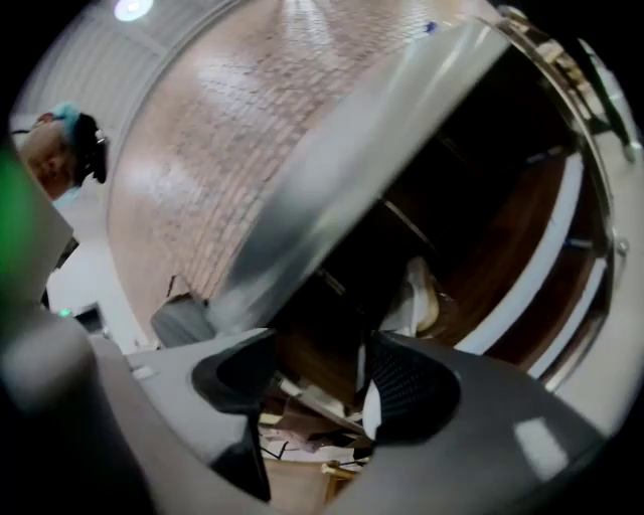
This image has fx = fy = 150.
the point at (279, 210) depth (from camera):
5 inches.
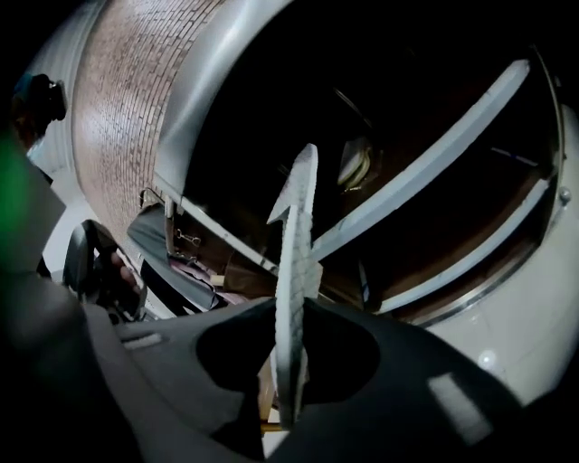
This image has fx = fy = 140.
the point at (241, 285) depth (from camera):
11 inches.
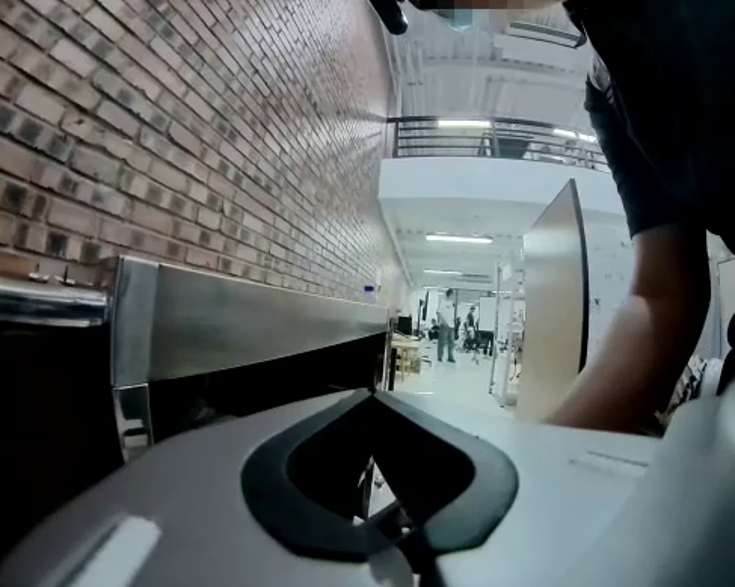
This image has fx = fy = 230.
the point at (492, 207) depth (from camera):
106 inches.
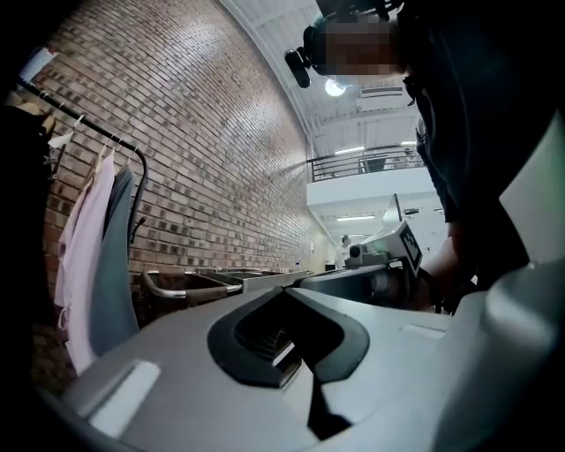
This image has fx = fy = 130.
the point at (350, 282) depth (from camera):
5 inches.
